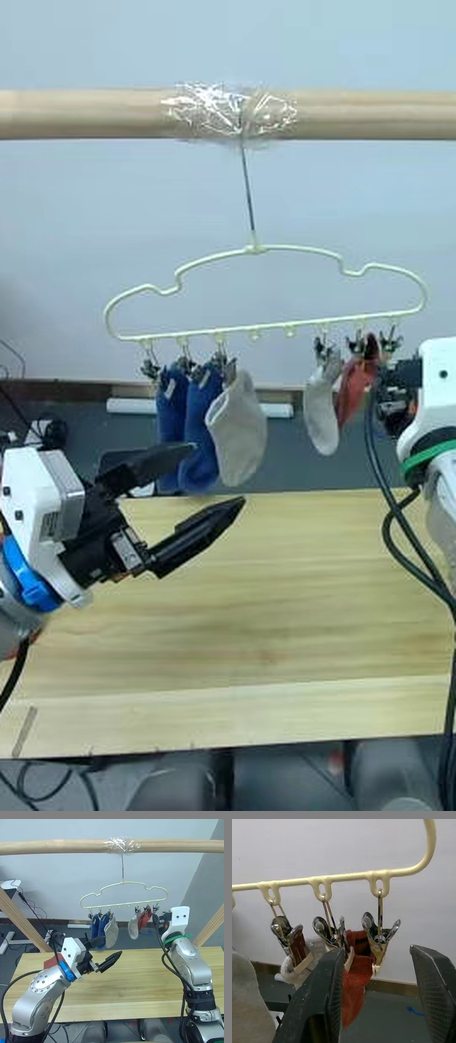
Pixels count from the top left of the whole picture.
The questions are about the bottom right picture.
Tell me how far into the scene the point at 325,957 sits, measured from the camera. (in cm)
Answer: 8.8 cm
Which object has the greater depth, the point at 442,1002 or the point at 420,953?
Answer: the point at 420,953
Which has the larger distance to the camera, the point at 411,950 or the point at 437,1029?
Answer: the point at 411,950
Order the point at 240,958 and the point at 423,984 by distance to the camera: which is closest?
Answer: the point at 423,984
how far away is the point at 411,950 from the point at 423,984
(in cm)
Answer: 2.6 cm
